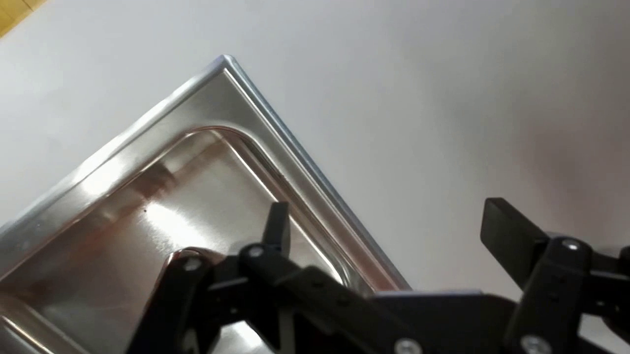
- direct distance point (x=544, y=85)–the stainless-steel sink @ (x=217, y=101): 32 centimeters
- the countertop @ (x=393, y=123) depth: 35 centimeters
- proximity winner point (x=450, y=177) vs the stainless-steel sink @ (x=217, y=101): the stainless-steel sink @ (x=217, y=101)
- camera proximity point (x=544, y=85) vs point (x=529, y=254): point (x=529, y=254)
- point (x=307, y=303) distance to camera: 9 centimeters
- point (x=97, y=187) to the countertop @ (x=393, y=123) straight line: 28 centimeters
